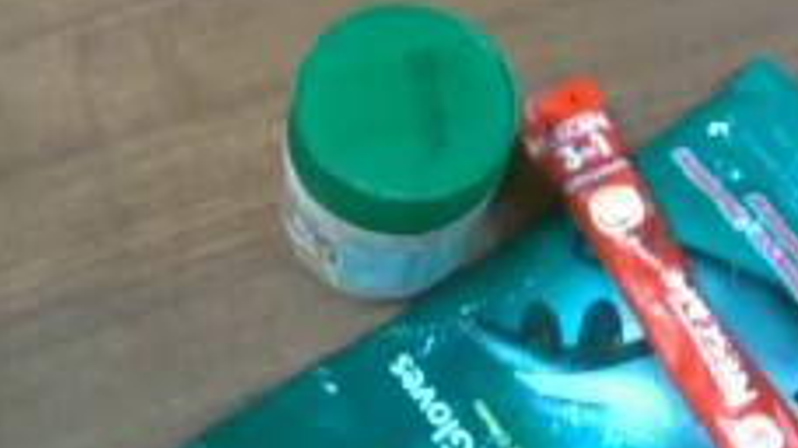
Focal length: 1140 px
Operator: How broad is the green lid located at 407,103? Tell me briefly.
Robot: In reality, the green lid located at 407,103 is 62 mm wide.
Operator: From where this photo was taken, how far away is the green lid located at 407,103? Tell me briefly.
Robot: The green lid located at 407,103 is at a depth of 326 mm.
